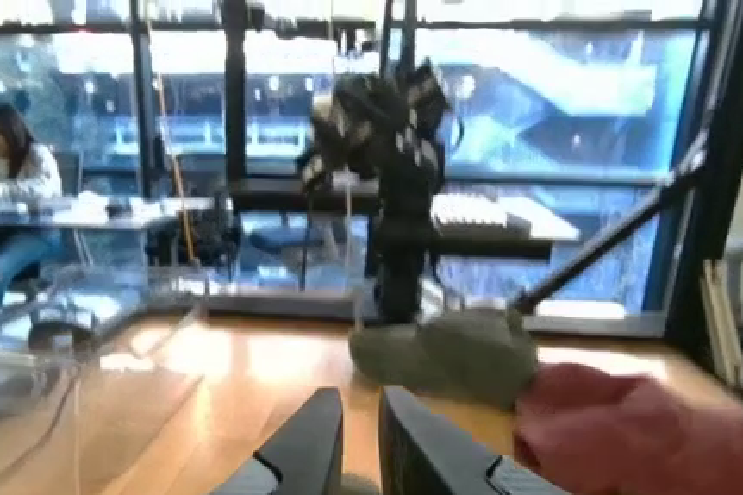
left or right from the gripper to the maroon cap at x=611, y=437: Right.
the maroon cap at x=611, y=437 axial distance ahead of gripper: 25cm.
